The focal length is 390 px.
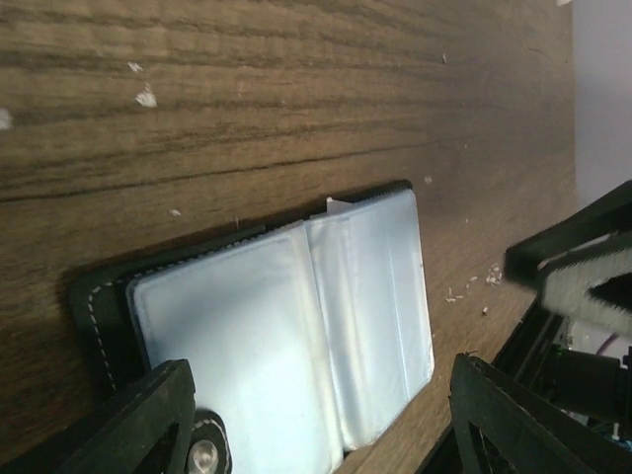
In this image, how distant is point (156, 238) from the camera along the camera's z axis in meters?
0.103

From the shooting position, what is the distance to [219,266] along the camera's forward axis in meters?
0.108

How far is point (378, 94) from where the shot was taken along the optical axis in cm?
17.9

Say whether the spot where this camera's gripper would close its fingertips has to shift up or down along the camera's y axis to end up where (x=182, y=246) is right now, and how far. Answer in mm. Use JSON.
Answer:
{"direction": "up", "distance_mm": 33}

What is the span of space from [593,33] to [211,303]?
2.283 ft

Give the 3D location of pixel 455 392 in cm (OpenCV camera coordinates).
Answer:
(3.2, 3.6, 9.1)

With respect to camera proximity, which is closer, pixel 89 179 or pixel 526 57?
pixel 89 179

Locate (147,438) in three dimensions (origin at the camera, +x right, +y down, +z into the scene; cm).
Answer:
(-3.2, 3.7, 7.2)

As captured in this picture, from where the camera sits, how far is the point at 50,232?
8.5 cm

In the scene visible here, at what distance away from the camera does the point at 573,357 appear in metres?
0.390

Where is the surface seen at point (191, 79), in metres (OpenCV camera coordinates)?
(-0.037, -0.046, 0.109)

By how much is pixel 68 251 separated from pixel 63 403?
0.035 m

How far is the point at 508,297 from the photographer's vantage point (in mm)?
334

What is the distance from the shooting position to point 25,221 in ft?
0.267

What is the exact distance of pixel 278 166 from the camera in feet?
0.442

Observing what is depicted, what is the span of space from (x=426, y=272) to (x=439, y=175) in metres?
0.058

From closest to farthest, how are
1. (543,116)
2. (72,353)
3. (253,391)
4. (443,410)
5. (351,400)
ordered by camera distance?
(72,353) → (253,391) → (351,400) → (443,410) → (543,116)

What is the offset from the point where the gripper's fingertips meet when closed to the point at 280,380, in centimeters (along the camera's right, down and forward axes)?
(-1.3, 1.1, 3.1)

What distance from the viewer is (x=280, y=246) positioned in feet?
0.410

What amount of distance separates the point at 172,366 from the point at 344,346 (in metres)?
0.077

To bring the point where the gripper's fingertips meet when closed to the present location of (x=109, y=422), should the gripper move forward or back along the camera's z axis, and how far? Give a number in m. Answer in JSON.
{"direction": "back", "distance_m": 0.032}

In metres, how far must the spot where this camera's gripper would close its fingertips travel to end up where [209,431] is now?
0.036

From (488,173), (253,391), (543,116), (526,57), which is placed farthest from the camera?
(543,116)

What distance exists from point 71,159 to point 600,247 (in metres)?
0.163

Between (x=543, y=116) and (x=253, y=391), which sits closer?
(x=253, y=391)

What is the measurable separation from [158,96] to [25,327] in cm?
6.4
